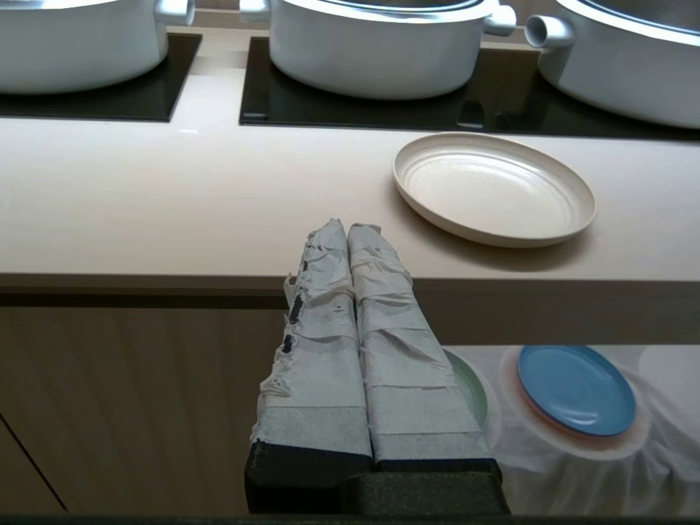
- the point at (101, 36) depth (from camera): 56.8 cm
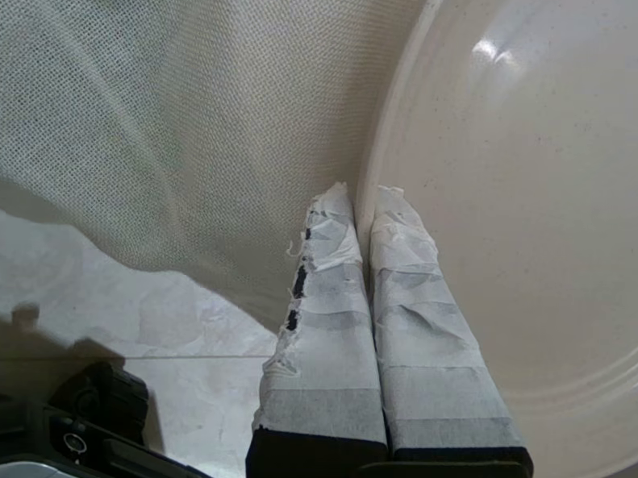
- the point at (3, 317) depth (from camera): 58.5 cm
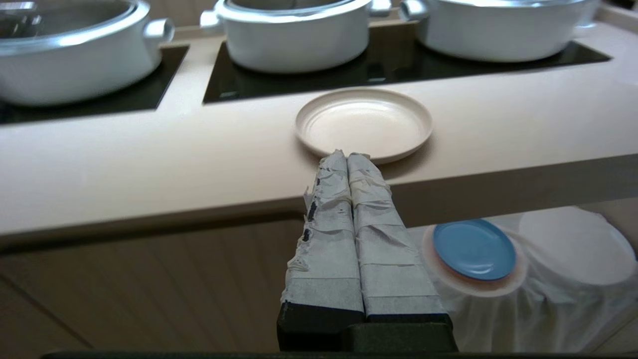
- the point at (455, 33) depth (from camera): 64.3 cm
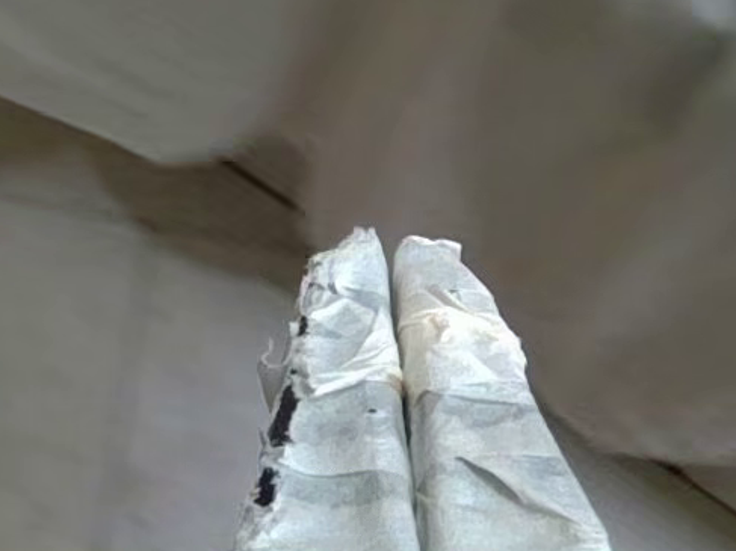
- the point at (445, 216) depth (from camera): 45.6 cm
